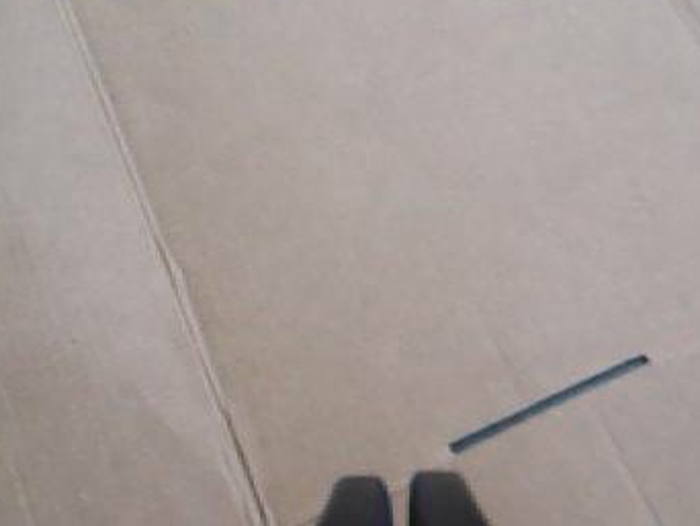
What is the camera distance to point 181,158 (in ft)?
0.987

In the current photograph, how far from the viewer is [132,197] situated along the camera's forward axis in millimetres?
299

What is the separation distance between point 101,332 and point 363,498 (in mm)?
194

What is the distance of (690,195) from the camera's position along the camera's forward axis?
0.276 meters

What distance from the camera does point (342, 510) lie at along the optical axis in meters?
0.105

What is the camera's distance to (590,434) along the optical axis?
269 millimetres

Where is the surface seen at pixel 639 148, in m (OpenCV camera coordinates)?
(0.080, -0.032, 0.278)

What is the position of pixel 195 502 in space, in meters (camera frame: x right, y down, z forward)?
(-0.041, 0.065, 0.274)

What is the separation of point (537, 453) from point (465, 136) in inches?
3.58

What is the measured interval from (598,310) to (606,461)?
0.134ft

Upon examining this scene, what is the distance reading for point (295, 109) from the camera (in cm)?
29.8

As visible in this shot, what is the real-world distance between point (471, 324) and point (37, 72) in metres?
0.153

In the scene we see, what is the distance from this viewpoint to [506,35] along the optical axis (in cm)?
29.3

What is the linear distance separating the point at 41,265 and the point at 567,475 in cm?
16.1

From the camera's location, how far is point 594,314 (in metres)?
0.274

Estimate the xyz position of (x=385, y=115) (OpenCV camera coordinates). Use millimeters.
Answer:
(10, -43, 293)

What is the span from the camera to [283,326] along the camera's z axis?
285 millimetres

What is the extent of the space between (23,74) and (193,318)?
0.095 metres
